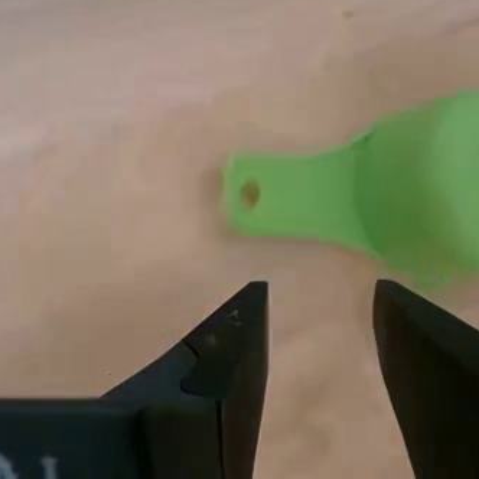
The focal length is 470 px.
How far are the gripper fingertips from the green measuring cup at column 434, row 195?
The green measuring cup at column 434, row 195 is 81 mm away.

